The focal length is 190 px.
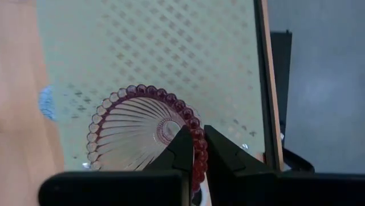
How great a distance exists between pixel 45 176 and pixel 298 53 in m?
1.315

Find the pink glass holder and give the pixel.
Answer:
(145, 134)

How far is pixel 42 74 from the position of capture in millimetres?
317

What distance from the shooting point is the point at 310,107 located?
1163mm

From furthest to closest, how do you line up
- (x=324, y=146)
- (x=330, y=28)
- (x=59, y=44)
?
(x=324, y=146) > (x=330, y=28) > (x=59, y=44)

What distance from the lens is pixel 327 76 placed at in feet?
3.747

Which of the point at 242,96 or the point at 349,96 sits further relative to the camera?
the point at 349,96

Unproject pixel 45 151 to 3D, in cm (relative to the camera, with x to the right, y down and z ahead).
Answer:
(-24.6, 9.0, 33.0)

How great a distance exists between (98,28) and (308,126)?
4.452ft

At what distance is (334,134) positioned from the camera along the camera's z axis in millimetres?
1189

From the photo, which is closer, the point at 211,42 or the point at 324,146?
the point at 211,42

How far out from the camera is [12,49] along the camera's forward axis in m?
0.311

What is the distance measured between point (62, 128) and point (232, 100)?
0.183 m

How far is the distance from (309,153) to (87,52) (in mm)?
1426

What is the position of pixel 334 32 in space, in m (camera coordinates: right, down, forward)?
(0.926, -0.422, 1.111)

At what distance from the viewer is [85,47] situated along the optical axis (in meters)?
0.188

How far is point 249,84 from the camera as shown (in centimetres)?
19.8

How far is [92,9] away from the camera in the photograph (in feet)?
0.606
